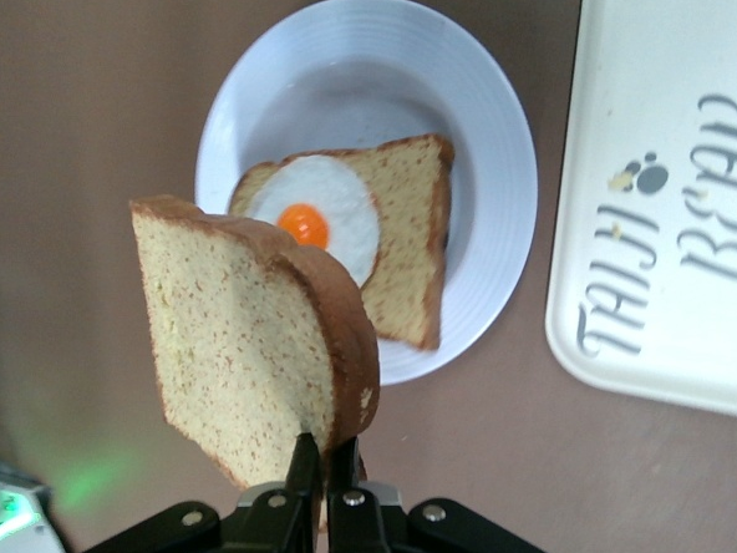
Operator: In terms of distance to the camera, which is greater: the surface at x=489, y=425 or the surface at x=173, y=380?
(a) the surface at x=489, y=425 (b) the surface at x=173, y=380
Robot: (a)
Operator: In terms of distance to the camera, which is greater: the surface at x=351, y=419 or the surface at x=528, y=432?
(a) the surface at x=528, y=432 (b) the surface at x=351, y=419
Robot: (a)
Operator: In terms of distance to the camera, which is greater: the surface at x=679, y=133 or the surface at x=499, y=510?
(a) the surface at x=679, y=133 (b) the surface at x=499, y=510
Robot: (b)
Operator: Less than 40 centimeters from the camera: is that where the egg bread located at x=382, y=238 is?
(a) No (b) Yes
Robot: (b)
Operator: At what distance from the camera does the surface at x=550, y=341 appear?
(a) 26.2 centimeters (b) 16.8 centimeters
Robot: (a)
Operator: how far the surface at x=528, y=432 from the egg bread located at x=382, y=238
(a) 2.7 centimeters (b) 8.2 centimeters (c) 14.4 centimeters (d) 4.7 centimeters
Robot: (c)
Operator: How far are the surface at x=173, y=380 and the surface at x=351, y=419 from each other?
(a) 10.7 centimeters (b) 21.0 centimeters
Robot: (a)
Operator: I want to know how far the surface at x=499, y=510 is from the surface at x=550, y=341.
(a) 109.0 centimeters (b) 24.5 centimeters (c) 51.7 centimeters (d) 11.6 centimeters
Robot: (d)
